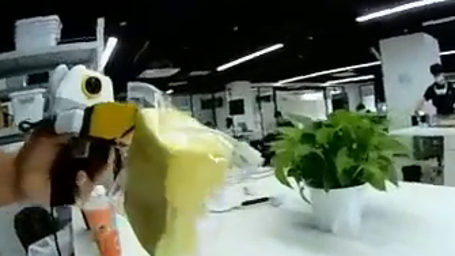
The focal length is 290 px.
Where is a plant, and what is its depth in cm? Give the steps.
Pixel: (345, 150)
Edges: (338, 110), (338, 188)
Apparent span = 188 - 110 = 78 px
Actual span ≈ 19.1 cm
Distance from the camera = focal length × actual span / apparent span = 290 × 19.1 / 78 = 71.0 cm
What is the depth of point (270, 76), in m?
5.607
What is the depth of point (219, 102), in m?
5.751
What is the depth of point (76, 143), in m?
0.221
